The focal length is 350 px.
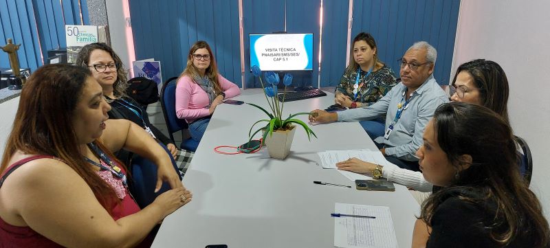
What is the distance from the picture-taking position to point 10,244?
3.21 ft

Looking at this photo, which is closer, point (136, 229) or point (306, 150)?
point (136, 229)

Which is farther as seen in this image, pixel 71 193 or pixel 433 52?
pixel 433 52

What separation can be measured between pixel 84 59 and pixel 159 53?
63.4 inches

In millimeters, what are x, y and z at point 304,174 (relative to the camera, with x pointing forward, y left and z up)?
(1553, -131, -225)

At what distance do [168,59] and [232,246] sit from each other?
9.32ft

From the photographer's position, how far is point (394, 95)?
2.39 m

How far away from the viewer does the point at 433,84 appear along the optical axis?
6.75 feet

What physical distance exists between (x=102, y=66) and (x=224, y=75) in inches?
68.9

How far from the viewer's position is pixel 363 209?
1.26m

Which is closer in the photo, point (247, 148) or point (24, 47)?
point (247, 148)

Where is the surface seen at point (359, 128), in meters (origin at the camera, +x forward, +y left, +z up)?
(2.21, -0.54, -0.03)

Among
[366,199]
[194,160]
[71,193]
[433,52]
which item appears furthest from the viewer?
[433,52]

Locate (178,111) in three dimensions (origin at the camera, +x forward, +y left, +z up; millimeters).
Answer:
(2592, 724, 93)

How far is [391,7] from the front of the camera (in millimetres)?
3441

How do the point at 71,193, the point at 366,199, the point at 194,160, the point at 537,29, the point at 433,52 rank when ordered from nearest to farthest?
the point at 71,193
the point at 366,199
the point at 194,160
the point at 433,52
the point at 537,29

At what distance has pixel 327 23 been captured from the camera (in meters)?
3.47

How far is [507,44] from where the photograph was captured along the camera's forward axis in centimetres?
283

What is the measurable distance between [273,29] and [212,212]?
8.47 ft

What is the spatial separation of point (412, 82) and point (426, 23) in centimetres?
171

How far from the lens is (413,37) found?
3.52m

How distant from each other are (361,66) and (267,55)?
0.94m

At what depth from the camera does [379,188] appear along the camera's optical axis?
1.41m
